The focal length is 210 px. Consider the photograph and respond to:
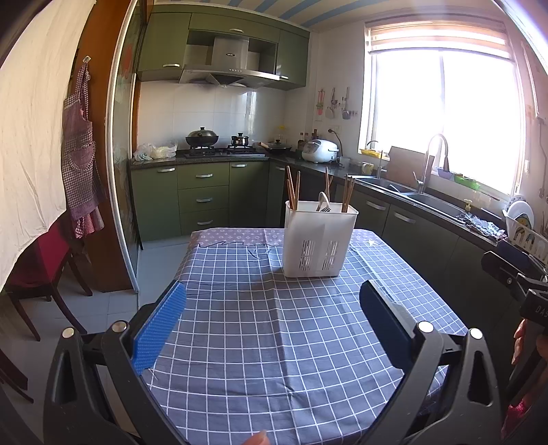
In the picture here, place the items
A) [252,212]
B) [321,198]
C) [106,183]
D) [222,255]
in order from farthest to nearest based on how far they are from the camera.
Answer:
[252,212], [106,183], [222,255], [321,198]

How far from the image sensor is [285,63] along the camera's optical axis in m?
1.753

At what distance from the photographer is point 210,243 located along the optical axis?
567 mm

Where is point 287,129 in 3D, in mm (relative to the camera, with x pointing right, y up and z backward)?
(185, 1147, -2370)

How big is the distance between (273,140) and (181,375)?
255.4 centimetres

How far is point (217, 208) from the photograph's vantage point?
191.8cm

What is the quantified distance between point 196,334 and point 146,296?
1.227 metres

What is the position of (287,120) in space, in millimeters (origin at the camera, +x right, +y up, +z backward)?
(188, 1271, -2363)

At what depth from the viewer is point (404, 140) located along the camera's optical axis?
53.76 inches

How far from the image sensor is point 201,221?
1.896 m

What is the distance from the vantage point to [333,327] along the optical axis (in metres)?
0.325

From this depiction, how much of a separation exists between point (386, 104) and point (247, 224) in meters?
1.795

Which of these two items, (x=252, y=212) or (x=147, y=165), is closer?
(x=147, y=165)

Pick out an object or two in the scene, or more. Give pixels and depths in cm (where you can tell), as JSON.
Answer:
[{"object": "spoon", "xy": [322, 202], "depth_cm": 43.4}, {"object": "blue checked tablecloth", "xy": [274, 328], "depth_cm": 32.1}, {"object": "red chair", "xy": [41, 260]}, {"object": "white slotted utensil holder", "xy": [319, 239], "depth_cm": 41.5}]

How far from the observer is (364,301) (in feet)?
0.326

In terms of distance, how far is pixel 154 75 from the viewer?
4.501ft

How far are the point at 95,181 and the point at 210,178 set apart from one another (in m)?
1.025

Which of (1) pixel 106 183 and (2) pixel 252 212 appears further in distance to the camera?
(2) pixel 252 212
